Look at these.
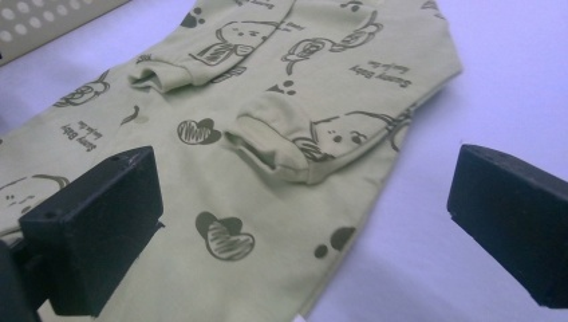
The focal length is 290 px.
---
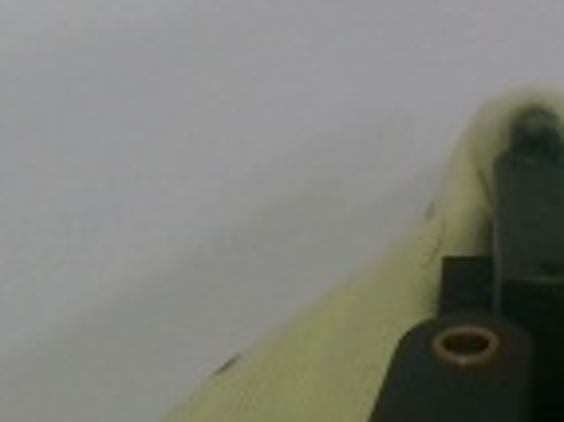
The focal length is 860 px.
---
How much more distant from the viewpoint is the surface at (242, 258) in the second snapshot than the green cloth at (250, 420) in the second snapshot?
Roughly 3 cm

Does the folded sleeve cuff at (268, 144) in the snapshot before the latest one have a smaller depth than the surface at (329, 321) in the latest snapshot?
No

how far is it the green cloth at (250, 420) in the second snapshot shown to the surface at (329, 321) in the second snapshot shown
Roughly 2 cm

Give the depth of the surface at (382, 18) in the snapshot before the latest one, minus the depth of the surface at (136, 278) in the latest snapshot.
9 cm

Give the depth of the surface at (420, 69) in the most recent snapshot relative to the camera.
Roughly 17 cm

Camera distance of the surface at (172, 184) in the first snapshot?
Roughly 17 cm

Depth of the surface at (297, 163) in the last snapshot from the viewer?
Roughly 16 cm

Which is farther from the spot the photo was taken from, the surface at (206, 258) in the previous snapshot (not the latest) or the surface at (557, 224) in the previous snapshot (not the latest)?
The surface at (206, 258) in the previous snapshot (not the latest)

